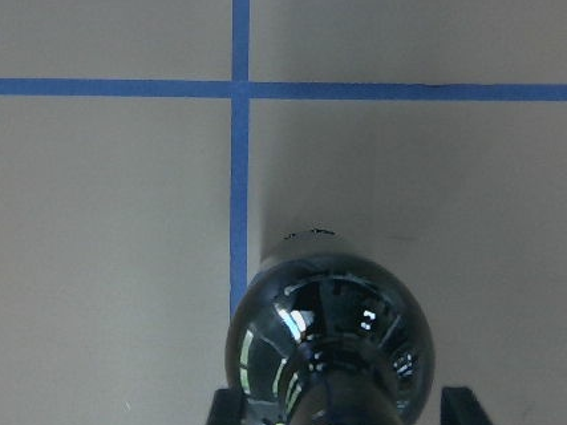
viewer distance to point (295, 154) - 0.36m.
point (241, 89) camera distance - 0.36m.
estimated depth of point (507, 113) - 0.36m.
camera-to-point (325, 36) distance - 0.36m.
estimated 3D distance, point (241, 89) to point (37, 170) - 0.13m.
camera depth of point (63, 128) - 0.36m.
point (37, 170) depth estimate - 0.36m.
point (191, 365) z-depth - 0.37m.
